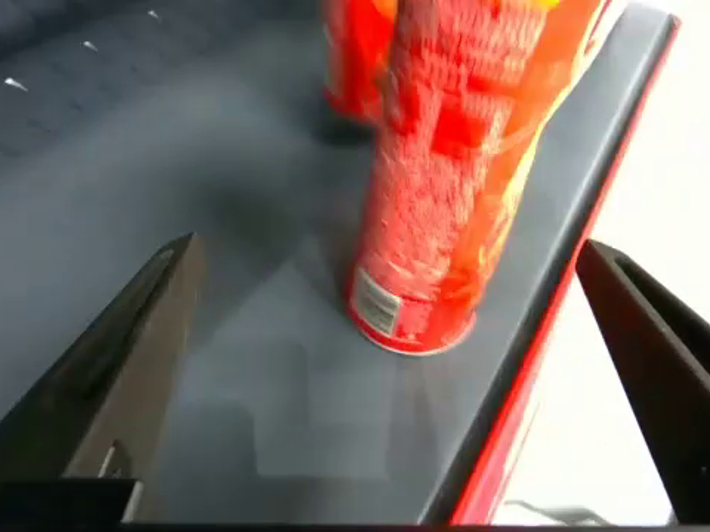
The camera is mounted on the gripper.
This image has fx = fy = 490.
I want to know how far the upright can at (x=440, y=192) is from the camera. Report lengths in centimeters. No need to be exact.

14 cm

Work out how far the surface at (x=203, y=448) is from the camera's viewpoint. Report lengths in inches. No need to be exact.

6 in

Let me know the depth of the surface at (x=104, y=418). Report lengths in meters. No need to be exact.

0.08 m

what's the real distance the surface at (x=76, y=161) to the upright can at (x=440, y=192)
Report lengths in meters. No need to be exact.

0.20 m

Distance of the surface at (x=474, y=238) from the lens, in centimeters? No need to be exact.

15 cm

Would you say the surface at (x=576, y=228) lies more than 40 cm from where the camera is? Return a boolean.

false

